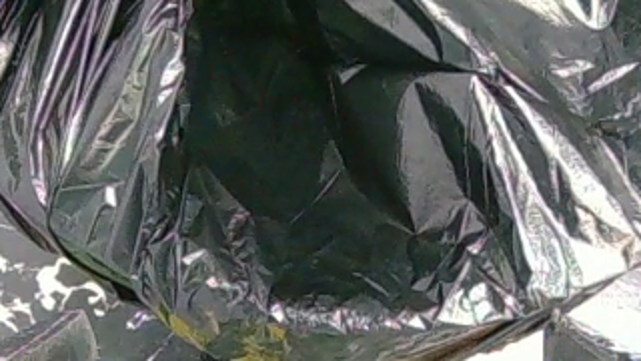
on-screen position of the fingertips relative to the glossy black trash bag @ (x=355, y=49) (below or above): below
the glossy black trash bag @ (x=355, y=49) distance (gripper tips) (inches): 3.2
